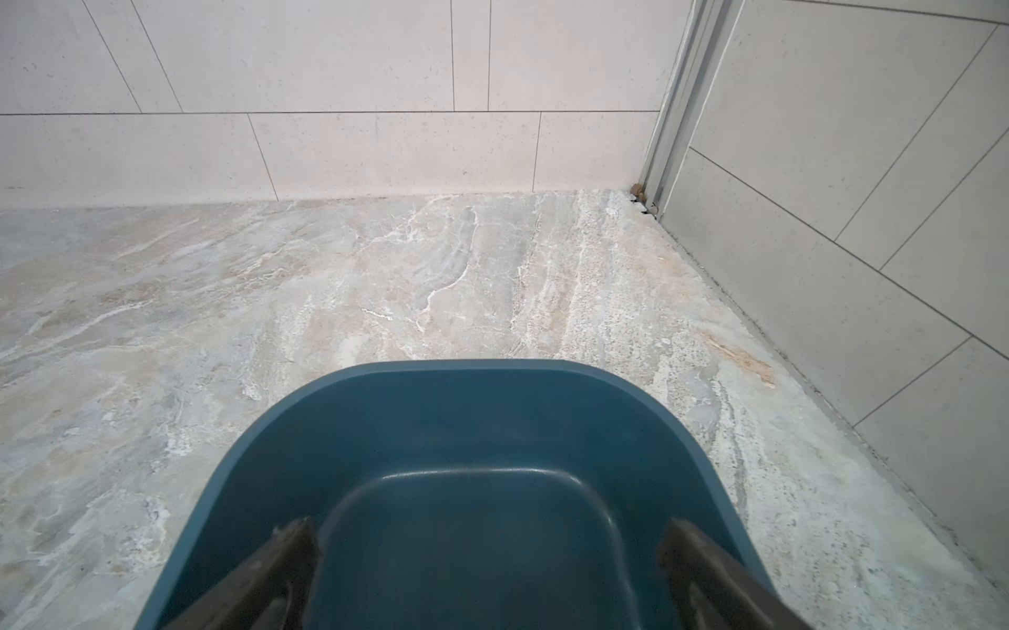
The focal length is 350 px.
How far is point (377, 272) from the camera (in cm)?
30.4
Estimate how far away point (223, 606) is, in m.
0.066
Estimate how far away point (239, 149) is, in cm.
38.4
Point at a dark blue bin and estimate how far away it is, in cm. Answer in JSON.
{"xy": [492, 486], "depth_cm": 18.1}
